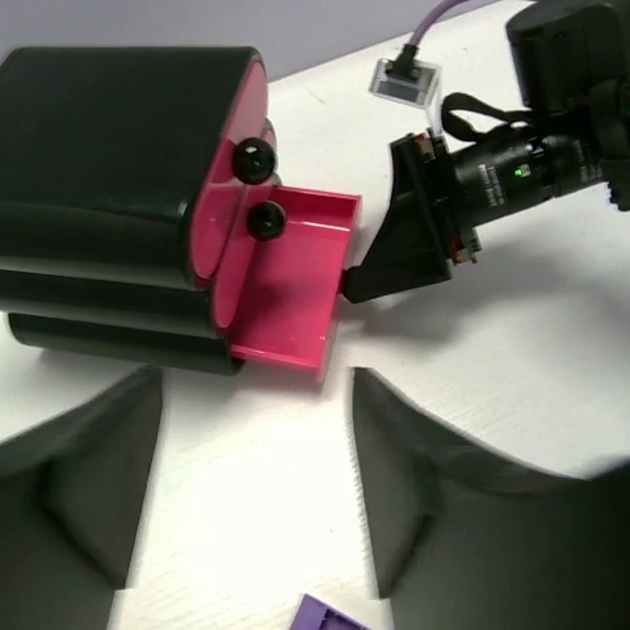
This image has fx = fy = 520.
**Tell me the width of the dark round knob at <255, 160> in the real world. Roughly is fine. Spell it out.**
twenty-eight millimetres

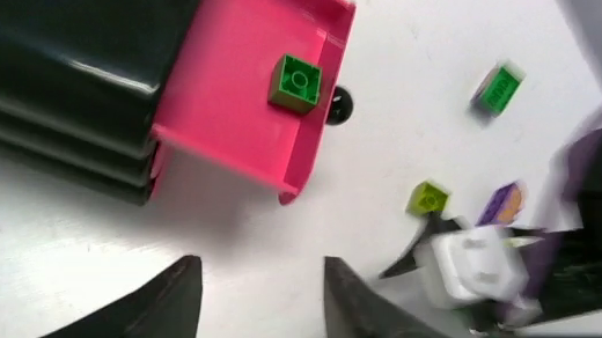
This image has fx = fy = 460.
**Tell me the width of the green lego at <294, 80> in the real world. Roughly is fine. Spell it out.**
thirty-six millimetres

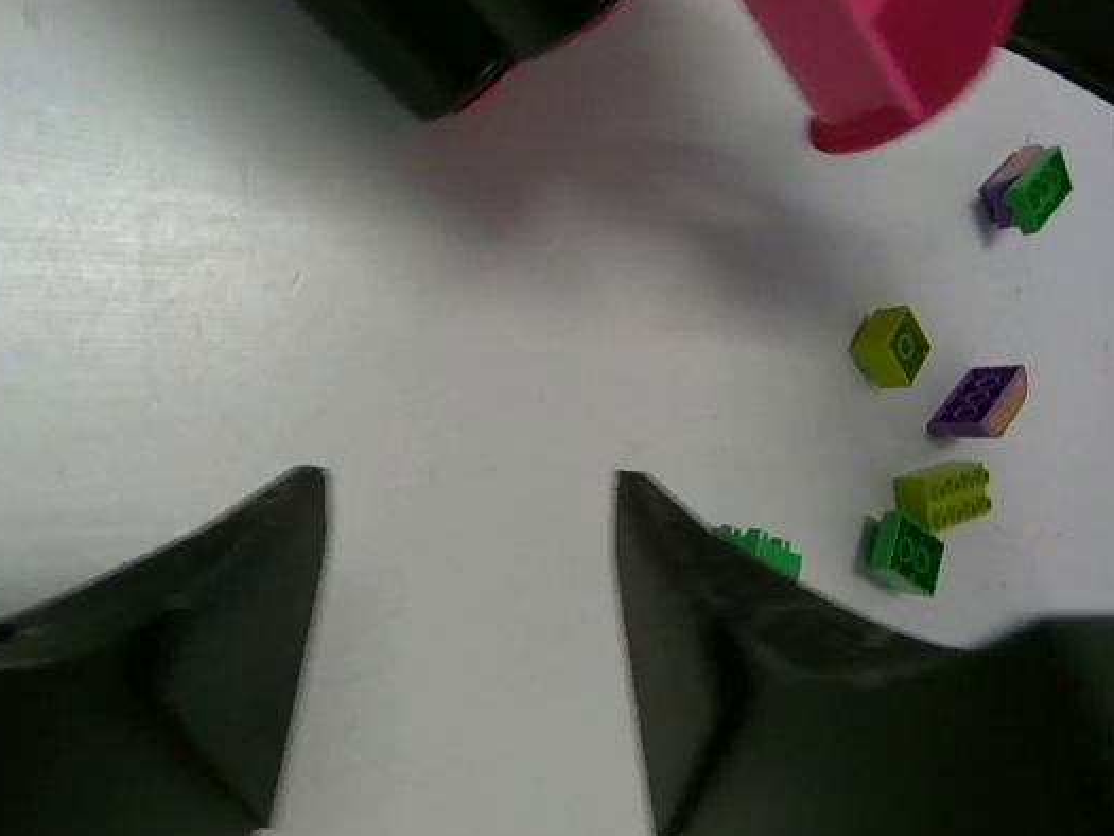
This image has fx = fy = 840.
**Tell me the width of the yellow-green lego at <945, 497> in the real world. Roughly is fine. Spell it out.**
thirty-five millimetres

